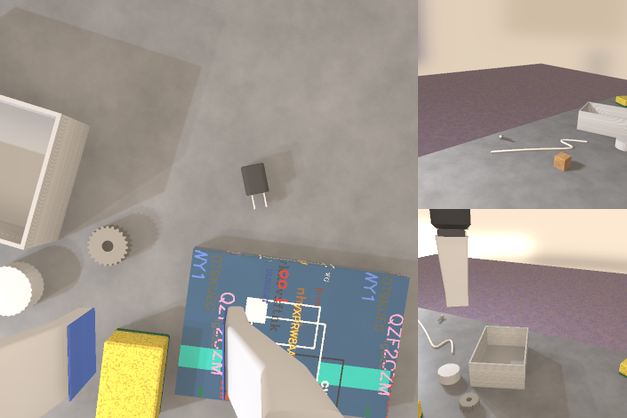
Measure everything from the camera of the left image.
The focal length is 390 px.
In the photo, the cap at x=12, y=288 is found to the left of the gripper.
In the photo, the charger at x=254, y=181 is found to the right of the gripper.
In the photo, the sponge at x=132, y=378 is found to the left of the gripper.
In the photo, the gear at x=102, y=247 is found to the left of the gripper.
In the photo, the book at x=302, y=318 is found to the right of the gripper.
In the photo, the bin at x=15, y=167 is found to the left of the gripper.
